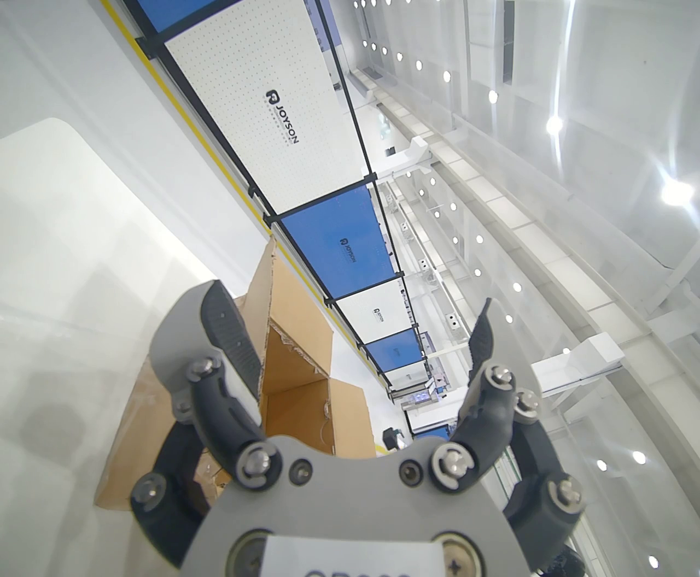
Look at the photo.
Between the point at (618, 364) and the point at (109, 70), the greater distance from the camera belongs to the point at (618, 364).
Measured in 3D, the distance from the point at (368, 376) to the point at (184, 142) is 4.15 metres.
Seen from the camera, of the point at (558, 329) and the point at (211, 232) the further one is the point at (558, 329).
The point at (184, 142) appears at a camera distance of 1.72 metres.
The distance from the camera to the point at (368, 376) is 4.66 metres.
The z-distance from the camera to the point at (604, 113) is 3.25 metres.
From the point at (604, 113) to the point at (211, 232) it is 5.07 metres.
